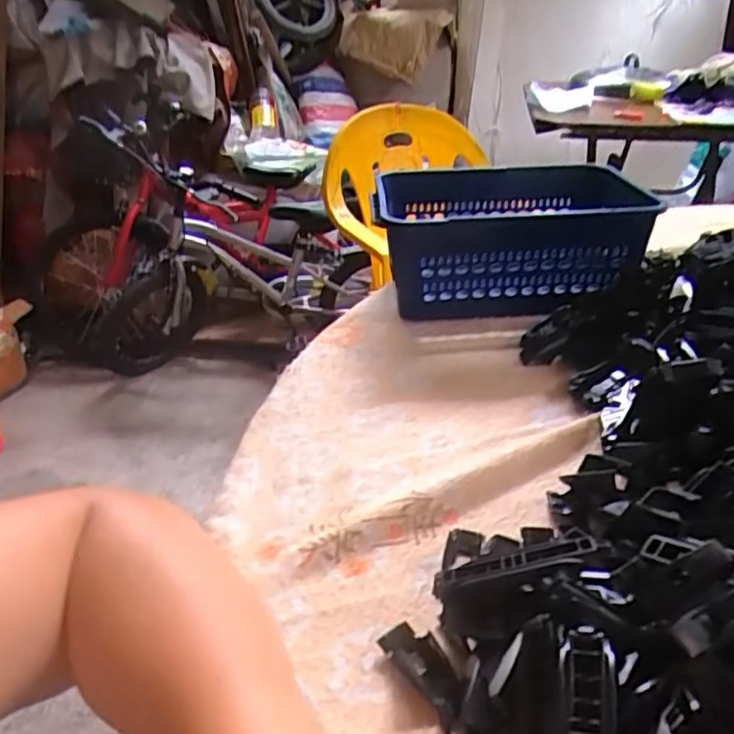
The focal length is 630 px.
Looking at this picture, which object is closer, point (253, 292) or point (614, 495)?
point (614, 495)

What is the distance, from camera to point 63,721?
1062 mm

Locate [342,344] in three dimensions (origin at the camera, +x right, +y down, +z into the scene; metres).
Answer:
(-0.022, -0.020, 0.561)

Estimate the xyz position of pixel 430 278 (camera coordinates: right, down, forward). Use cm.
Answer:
(5.8, -8.1, 58.0)

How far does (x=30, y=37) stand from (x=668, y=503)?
1638 mm

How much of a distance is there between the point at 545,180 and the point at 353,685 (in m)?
0.59

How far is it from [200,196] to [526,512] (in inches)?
54.07

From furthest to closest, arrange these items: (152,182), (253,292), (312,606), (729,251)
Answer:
(253,292) → (152,182) → (729,251) → (312,606)

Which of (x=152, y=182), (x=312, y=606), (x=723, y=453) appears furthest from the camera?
(x=152, y=182)

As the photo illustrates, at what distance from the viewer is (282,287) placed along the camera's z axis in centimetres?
196.9

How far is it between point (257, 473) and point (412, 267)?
256mm

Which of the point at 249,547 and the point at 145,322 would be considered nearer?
the point at 249,547

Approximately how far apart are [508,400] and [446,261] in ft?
0.51

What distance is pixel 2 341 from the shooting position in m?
1.64

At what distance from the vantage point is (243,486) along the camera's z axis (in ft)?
1.32

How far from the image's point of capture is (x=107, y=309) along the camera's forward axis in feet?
6.26

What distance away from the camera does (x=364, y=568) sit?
1.129ft

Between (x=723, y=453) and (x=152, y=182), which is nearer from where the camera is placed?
(x=723, y=453)

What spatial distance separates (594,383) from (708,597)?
0.22 metres

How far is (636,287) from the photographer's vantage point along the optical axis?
1.795ft

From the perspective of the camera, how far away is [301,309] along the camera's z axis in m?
2.02

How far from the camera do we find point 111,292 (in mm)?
1863

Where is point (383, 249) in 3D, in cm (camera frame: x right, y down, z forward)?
(3.9, -26.9, 145.7)
